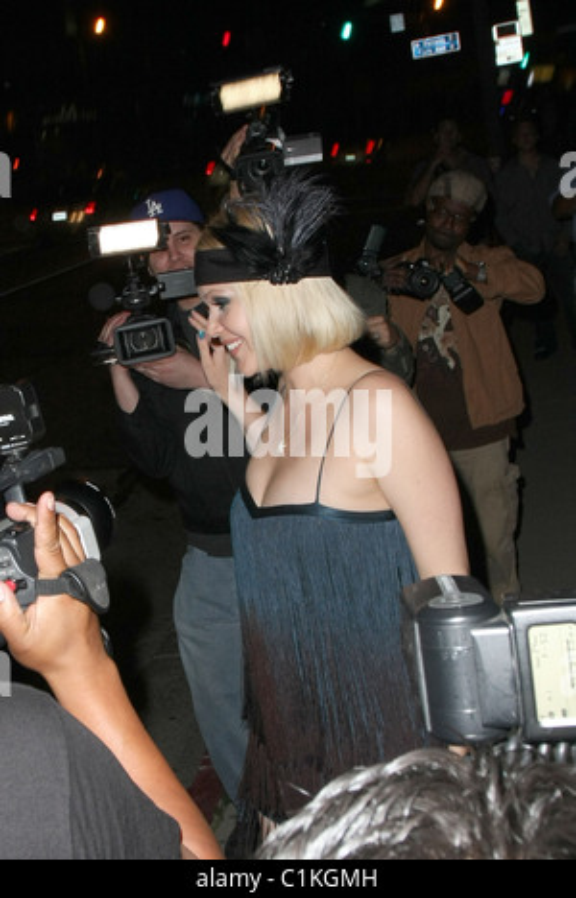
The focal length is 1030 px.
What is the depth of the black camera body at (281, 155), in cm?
327.3
